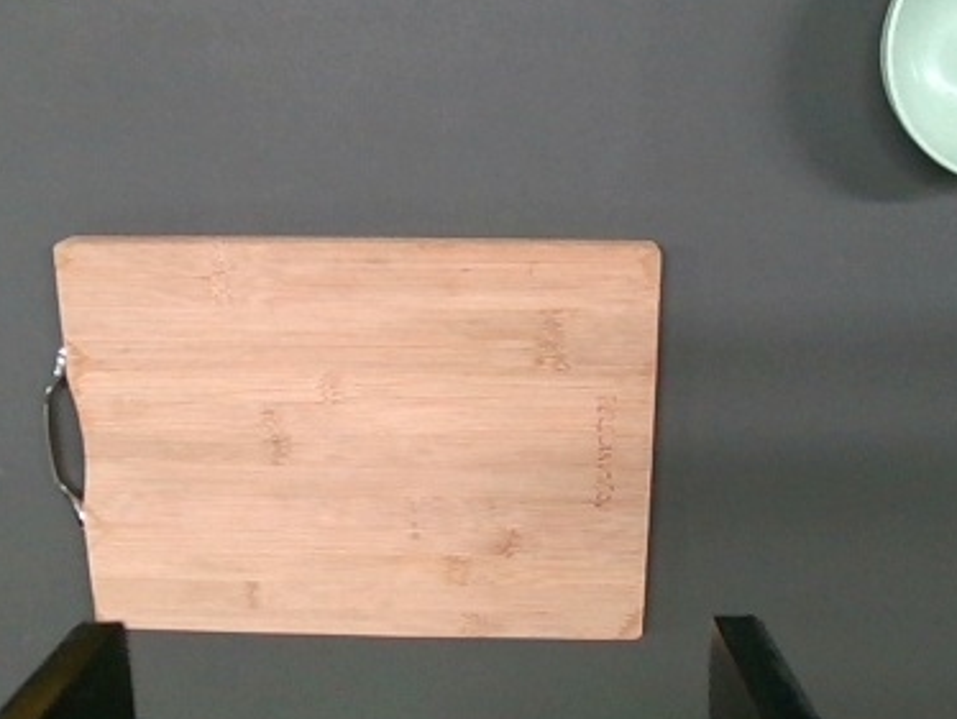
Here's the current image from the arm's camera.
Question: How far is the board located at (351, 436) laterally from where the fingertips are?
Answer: 6.6cm left

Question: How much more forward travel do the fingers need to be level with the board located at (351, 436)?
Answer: ~39.5cm

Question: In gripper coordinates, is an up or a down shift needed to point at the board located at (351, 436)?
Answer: down

